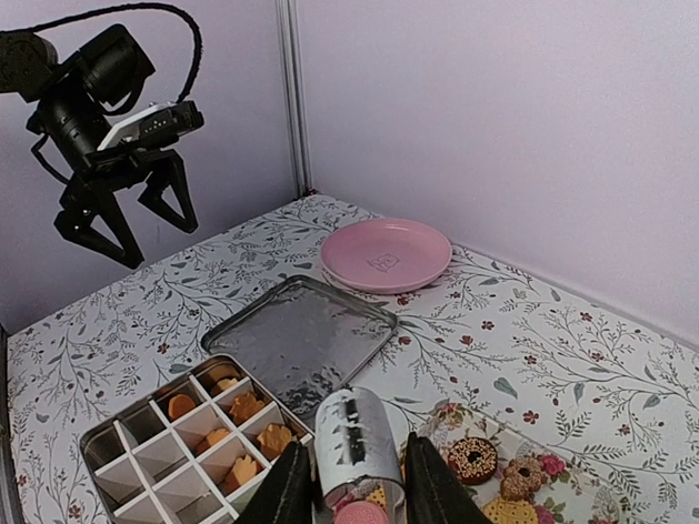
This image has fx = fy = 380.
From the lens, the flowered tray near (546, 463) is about 0.27 meters away.
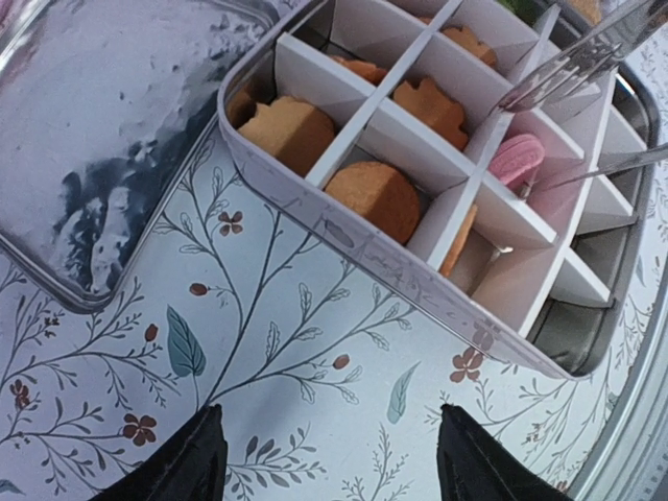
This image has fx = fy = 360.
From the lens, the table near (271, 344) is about 0.15 meters away.
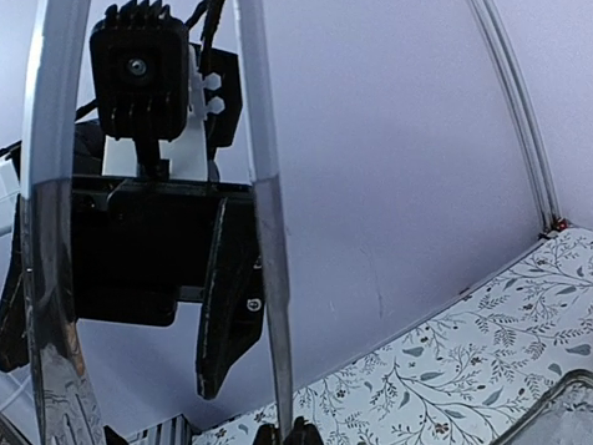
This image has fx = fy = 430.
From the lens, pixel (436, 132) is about 0.62 meters away.
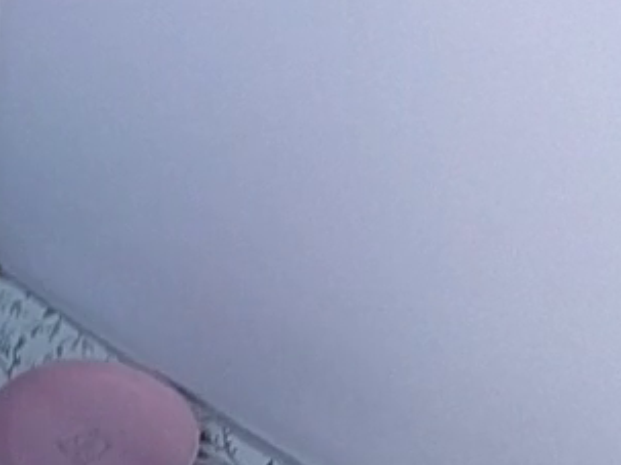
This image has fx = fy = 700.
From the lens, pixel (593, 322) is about 0.48 meters away.
